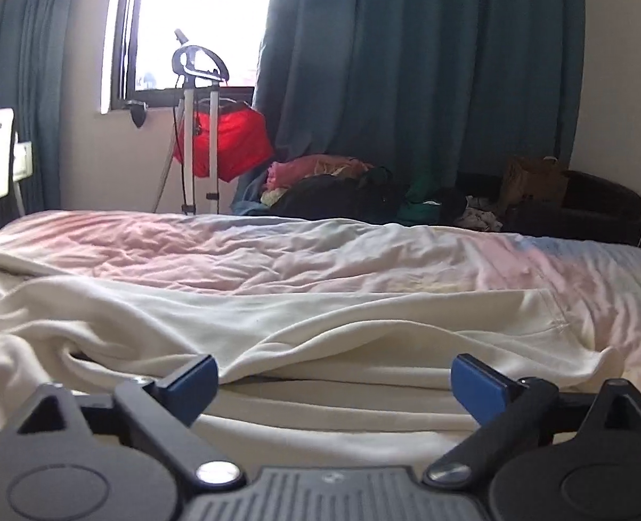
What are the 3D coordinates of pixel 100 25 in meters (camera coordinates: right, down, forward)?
(-1.125, -1.188, 1.528)

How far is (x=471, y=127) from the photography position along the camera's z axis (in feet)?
5.546

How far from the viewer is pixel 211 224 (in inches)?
29.57

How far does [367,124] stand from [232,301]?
140.4cm

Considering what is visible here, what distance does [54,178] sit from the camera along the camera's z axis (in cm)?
170.3

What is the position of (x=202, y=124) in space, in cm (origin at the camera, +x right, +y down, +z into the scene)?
(-44.7, -51.4, 139.7)

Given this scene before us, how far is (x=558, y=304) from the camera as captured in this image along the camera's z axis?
0.499m

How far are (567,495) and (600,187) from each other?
1.876 meters

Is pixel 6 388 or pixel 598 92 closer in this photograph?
pixel 6 388

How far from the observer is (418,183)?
1.429 metres

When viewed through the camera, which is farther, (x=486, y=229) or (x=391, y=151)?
(x=391, y=151)

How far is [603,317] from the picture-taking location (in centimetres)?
51.0

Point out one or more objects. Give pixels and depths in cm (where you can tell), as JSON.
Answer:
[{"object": "pink bedcover", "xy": [276, 254], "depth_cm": 65.8}, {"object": "brown bag", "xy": [532, 179], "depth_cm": 150.0}, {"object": "garment", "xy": [329, 318]}]

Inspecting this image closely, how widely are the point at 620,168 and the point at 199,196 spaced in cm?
181.4

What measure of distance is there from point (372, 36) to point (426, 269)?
134.1 cm

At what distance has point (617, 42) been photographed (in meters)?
1.251

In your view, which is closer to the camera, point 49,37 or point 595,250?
point 595,250

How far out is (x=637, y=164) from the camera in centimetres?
126.5
